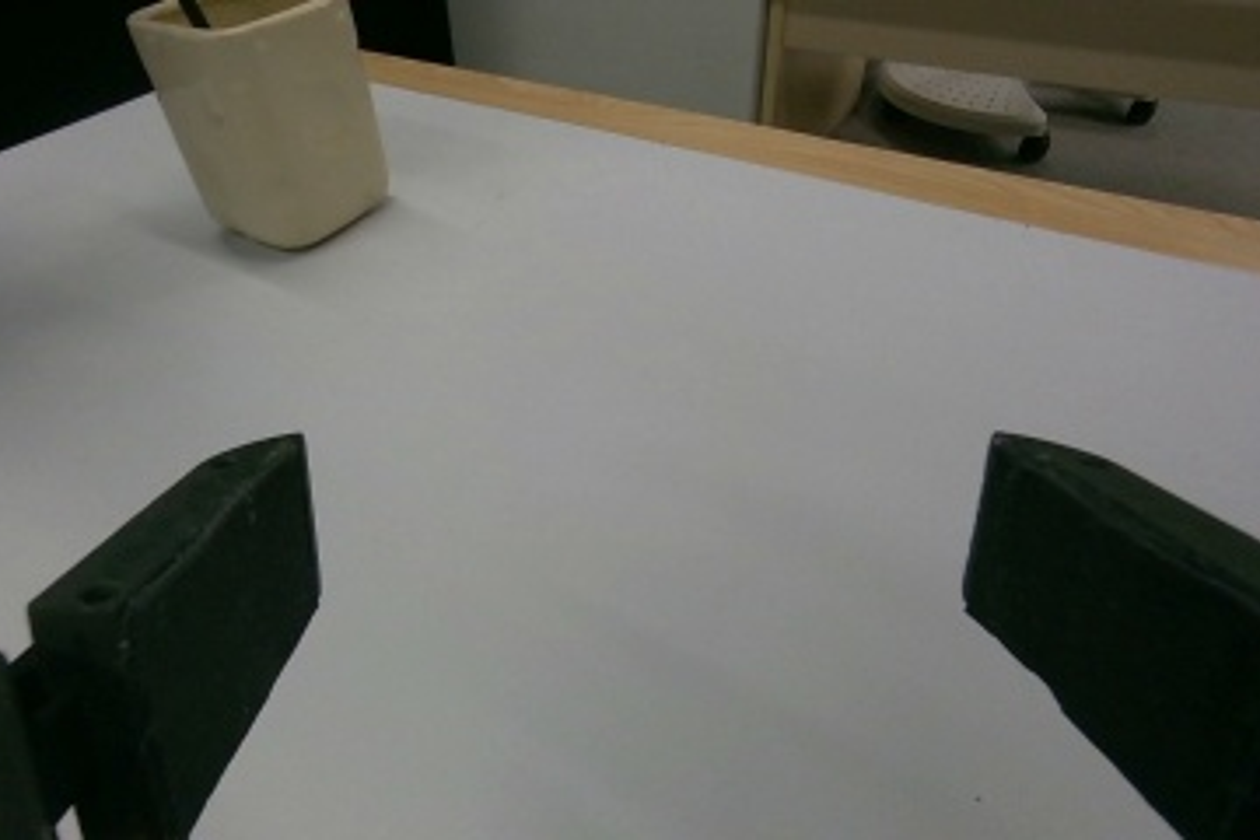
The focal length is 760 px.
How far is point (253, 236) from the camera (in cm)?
39.1
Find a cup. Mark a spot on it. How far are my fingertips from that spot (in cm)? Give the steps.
Where the fingertips would meet: pixel (632, 463), depth ≈ 11.2 cm
Cup: pixel (257, 78), depth ≈ 32.8 cm
Forward = object depth - fingertip depth = 32.8 - 11.2 = 21.6 cm
Right of the fingertips ≈ -14.6 cm
Down from the fingertips ≈ -15.4 cm
Straight-line distance = √(forward² + right² + down²) = √(21.6² + (-14.6)² + (-15.4)²) = 30.3 cm
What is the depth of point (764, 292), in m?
0.336
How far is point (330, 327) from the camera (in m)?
0.340
